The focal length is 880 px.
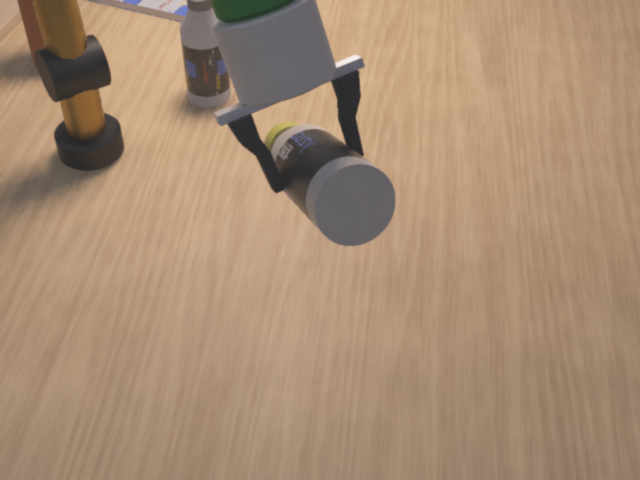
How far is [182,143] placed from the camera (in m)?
1.029

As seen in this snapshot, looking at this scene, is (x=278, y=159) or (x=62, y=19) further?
(x=62, y=19)

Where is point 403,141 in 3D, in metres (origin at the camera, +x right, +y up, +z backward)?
(0.098, 0.116, -1.032)

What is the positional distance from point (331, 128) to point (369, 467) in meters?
0.464

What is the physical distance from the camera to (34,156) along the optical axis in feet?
3.319

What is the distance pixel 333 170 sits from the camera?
1.464 feet

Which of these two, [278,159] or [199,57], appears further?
[199,57]

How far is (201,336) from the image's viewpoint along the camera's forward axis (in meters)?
0.816

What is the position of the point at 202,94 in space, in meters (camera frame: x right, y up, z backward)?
(-0.143, 0.178, -1.070)

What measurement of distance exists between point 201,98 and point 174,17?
218 mm

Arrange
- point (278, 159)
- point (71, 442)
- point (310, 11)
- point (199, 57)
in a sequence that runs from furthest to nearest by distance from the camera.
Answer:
point (199, 57), point (71, 442), point (278, 159), point (310, 11)

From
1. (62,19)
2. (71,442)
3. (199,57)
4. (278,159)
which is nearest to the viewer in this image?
(278,159)

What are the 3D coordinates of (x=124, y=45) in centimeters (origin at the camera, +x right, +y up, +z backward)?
(-26.5, 26.3, -118.7)

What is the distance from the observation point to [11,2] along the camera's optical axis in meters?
1.266

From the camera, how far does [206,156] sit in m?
1.012

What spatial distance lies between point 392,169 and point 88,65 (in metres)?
0.349

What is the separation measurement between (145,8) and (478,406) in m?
0.777

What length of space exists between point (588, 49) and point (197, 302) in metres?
0.664

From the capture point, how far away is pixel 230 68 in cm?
46.7

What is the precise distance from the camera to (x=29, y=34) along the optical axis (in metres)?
1.100

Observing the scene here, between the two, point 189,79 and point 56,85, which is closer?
point 56,85

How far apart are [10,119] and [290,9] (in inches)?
28.21

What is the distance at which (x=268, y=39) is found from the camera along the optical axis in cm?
44.7
